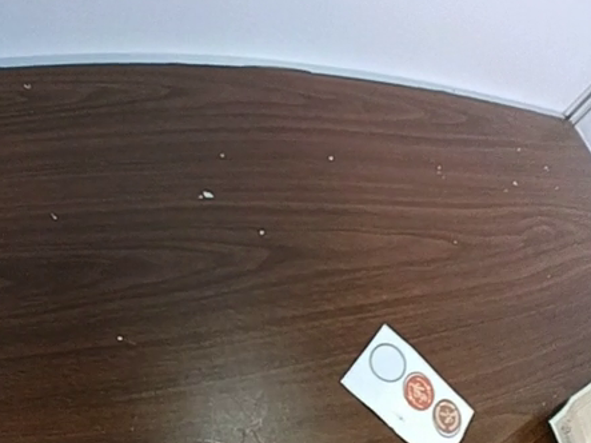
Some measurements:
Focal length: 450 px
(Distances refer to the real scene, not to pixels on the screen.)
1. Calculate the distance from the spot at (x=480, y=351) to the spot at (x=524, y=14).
Approximately 0.482 m.
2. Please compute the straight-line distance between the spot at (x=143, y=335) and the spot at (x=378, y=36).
Roughly 0.452 m.
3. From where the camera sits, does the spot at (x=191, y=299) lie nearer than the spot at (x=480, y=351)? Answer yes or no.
Yes
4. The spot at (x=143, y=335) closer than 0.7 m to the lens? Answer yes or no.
Yes
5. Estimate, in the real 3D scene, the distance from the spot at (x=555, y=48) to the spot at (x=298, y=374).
Somewhere around 0.669 m.
